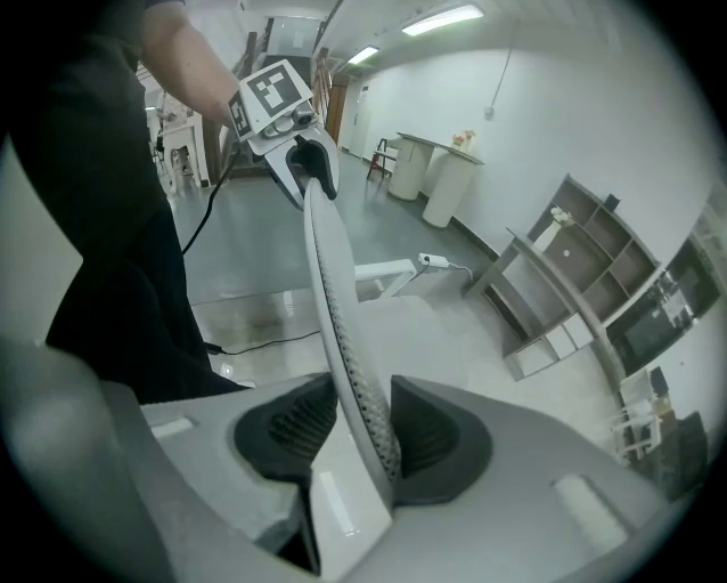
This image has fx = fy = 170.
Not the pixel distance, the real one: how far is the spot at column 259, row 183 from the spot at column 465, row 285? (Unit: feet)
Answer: About 8.5 feet.
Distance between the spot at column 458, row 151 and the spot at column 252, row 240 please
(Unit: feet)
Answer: About 5.9 feet.
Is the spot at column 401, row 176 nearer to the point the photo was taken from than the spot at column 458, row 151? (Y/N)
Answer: N.
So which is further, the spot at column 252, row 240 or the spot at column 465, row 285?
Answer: The spot at column 465, row 285.
